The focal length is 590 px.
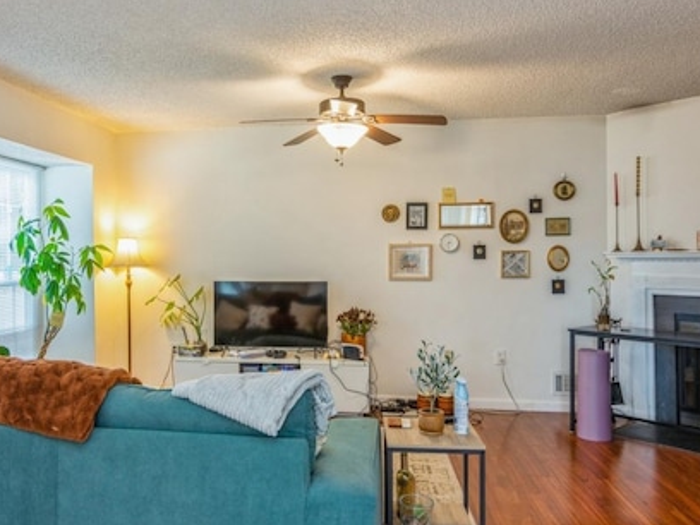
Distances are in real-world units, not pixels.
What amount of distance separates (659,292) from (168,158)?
4.25 m

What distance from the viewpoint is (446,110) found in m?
4.79

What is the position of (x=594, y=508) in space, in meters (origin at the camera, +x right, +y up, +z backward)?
(1.27, -1.30, -3.26)

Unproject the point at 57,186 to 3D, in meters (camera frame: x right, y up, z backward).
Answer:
(-2.56, 0.67, -4.89)

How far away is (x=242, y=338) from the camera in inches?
201

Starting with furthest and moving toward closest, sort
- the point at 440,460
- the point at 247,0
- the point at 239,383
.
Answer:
the point at 440,460 > the point at 247,0 > the point at 239,383

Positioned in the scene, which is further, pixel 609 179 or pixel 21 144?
pixel 609 179

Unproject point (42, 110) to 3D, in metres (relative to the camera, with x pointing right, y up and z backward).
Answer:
(-2.30, 1.13, -4.14)

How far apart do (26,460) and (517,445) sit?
326cm

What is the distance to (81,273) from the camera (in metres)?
4.83

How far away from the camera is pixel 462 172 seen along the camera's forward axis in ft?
17.0

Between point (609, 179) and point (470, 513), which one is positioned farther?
point (609, 179)

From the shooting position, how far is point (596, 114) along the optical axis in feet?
16.4

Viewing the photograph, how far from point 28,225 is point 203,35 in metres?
2.27

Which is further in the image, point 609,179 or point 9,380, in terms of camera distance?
point 609,179

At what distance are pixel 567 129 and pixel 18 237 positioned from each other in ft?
14.8

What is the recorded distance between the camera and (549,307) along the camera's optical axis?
516cm

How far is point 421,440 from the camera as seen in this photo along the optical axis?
103 inches

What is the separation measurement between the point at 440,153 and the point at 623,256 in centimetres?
167

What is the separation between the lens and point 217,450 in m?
2.03

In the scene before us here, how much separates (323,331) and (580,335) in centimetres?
204

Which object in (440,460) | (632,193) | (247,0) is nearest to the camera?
(247,0)

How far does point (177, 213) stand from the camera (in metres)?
5.34
